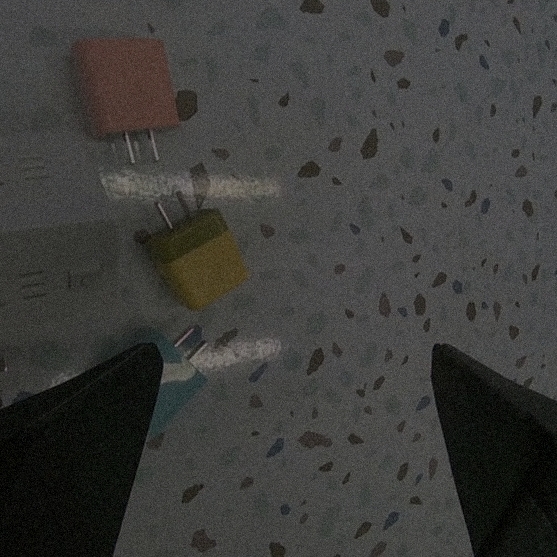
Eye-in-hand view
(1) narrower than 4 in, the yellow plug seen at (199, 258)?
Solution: Yes.
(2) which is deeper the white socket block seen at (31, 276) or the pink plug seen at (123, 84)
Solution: Of the white socket block seen at (31, 276) and the pink plug seen at (123, 84), the one with the larger depth is the pink plug.
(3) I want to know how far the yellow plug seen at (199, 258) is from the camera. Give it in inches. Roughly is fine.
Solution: From where the picture was taken, the yellow plug seen at (199, 258) is about 10 in away.
